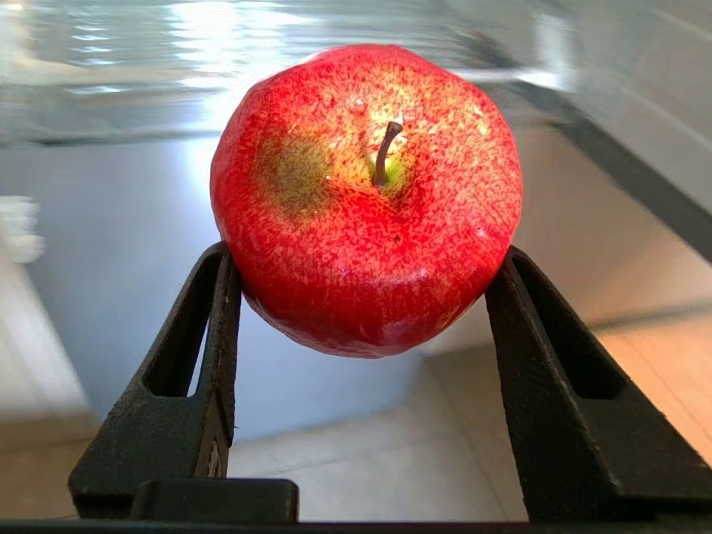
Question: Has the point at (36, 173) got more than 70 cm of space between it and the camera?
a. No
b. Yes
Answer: a. No

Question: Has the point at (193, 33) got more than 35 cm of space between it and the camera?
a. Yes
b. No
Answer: a. Yes

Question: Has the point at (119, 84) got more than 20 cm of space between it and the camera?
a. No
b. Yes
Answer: b. Yes

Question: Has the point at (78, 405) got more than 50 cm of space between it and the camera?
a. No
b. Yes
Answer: b. Yes

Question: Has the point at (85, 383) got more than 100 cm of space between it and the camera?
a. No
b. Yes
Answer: a. No

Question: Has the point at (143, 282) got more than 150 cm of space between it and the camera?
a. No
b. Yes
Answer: a. No

